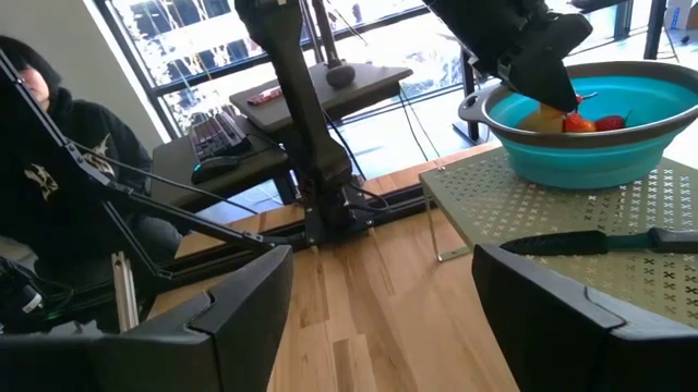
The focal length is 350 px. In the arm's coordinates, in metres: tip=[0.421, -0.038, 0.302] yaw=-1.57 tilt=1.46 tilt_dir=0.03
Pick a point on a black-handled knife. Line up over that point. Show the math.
Black-handled knife: pixel (665, 241)
Where the gripper would land: below the picture
Offset right in the picture ≈ 0.192 m
Offset up in the picture ≈ 0.133 m
Picture right, in the arm's axes = (cos(yaw), sin(yaw)) = (cos(-1.57), sin(-1.57)) = (0.001, -1.000)
Picture up, in the arm's axes = (-sin(yaw), cos(yaw)) = (1.000, 0.001)
Move = offset right × picture right + offset up × picture up = 0.192 × (0.001, -1.000) + 0.133 × (1.000, 0.001) = (0.133, -0.192) m
New position = tip + move = (0.421, -0.038) + (0.133, -0.192) = (0.554, -0.230) m
Length of the move = √(0.133² + (-0.192)²) = 0.234 m
Already lined up (within 0.02 m)? 0.234 ≥ 0.02, so no
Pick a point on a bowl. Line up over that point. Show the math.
Bowl: pixel (646, 88)
Where the gripper would land: below the picture
Offset right in the picture ≈ 0.289 m
Offset up in the picture ≈ 0.301 m
Picture right, in the arm's axes = (cos(yaw), sin(yaw)) = (cos(-1.57), sin(-1.57)) = (0.001, -1.000)
Picture up, in the arm's axes = (-sin(yaw), cos(yaw)) = (1.000, 0.001)
Move = offset right × picture right + offset up × picture up = 0.289 × (0.001, -1.000) + 0.301 × (1.000, 0.001) = (0.301, -0.289) m
New position = tip + move = (0.421, -0.038) + (0.301, -0.289) = (0.722, -0.327) m
Length of the move = √(0.301² + (-0.289)²) = 0.417 m
Already lined up (within 0.02 m)? 0.417 ≥ 0.02, so no
